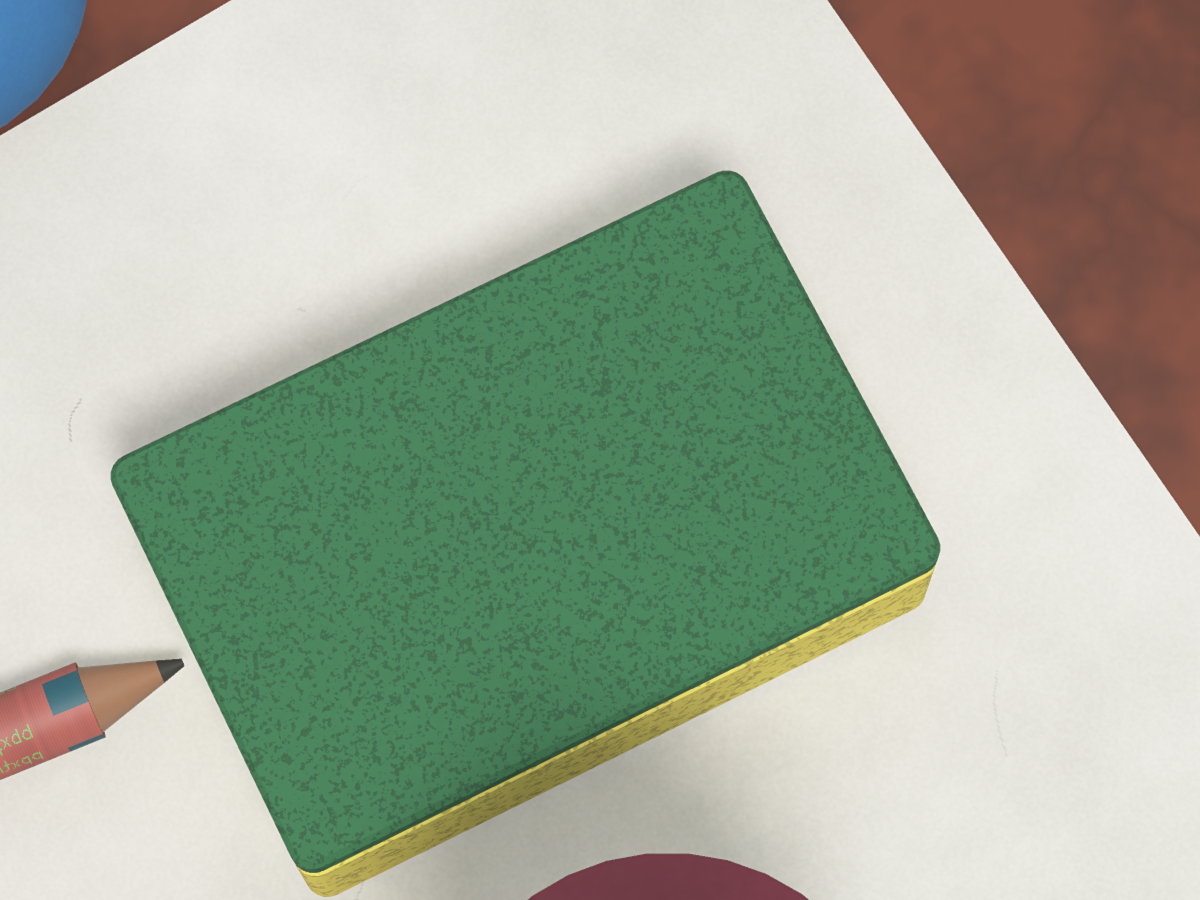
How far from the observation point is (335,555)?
58.6 centimetres

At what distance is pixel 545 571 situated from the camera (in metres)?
0.585

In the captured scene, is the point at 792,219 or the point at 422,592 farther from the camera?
the point at 792,219

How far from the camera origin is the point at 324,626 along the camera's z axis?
58.4 cm

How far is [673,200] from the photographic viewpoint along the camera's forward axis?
0.601 metres

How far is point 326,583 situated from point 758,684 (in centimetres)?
7.5

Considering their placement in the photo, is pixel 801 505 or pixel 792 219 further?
pixel 792 219

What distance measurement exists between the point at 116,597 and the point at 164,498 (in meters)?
0.037

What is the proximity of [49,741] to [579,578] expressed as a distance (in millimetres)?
91

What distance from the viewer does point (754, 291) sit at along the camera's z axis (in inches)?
23.50

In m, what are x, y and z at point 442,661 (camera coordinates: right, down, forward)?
(-0.025, 0.033, 0.582)

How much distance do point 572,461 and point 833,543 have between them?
0.141 feet

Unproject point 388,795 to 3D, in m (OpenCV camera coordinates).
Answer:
(-0.033, 0.053, 0.577)

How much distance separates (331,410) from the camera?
1.944 feet

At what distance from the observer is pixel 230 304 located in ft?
2.074

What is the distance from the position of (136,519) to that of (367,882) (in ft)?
0.235

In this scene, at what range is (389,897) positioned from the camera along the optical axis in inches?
23.87

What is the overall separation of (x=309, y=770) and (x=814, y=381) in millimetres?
101

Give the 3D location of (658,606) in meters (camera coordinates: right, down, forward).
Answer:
(0.009, 0.024, 0.584)

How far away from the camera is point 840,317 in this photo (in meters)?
0.631
